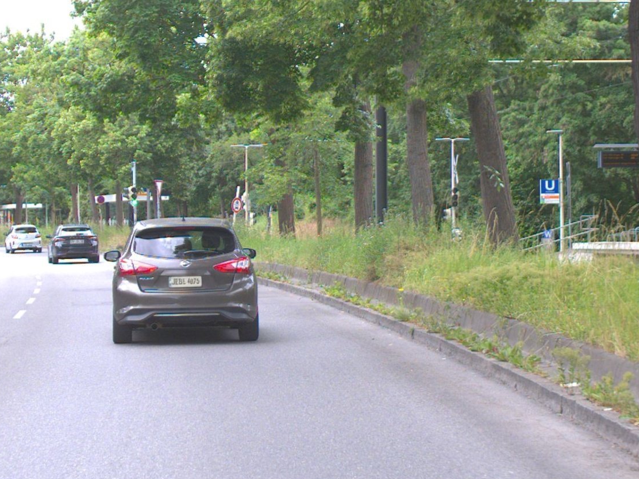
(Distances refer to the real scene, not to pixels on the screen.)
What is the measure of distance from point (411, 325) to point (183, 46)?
3389cm

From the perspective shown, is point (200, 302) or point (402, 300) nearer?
point (200, 302)

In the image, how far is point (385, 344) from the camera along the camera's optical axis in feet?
77.1

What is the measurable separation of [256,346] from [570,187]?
175 ft

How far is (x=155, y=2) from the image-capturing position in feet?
189

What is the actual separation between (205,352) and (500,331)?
137 inches

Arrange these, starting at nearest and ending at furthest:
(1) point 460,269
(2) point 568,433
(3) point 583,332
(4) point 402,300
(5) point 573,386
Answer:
(2) point 568,433 → (5) point 573,386 → (3) point 583,332 → (1) point 460,269 → (4) point 402,300

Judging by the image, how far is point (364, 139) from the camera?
150ft

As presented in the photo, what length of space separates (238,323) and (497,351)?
13.5 ft

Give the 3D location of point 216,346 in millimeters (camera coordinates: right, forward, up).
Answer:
(-1234, 23650, -1278)

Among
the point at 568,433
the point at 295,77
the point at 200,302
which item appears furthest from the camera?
the point at 295,77

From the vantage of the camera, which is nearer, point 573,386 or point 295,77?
point 573,386

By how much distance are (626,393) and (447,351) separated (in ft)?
27.2

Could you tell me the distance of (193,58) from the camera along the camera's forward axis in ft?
190

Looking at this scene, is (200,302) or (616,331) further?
(200,302)

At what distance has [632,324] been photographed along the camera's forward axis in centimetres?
1570

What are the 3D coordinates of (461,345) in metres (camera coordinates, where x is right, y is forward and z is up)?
(1.54, 21.46, -1.15)

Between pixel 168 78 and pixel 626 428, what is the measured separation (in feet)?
163

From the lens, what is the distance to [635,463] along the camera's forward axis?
40.6ft

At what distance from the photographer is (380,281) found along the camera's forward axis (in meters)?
32.2

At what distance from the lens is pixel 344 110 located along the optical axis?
53.1 meters

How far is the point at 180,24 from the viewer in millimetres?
58612

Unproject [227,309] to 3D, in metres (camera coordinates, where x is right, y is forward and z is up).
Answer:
(-1.06, 22.62, -0.81)
